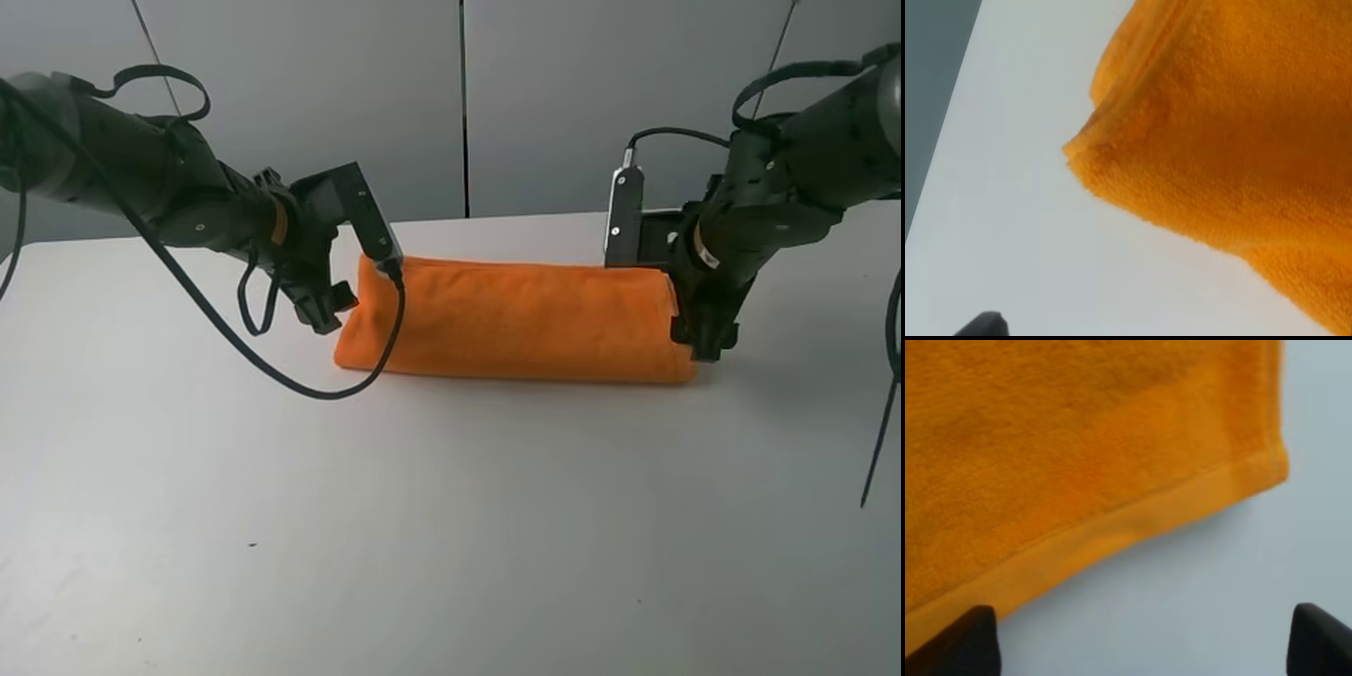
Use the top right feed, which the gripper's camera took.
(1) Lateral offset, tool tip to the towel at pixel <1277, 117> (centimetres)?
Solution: Should be 3.1cm right.
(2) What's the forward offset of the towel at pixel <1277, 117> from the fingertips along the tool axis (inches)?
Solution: It's 1.2in.
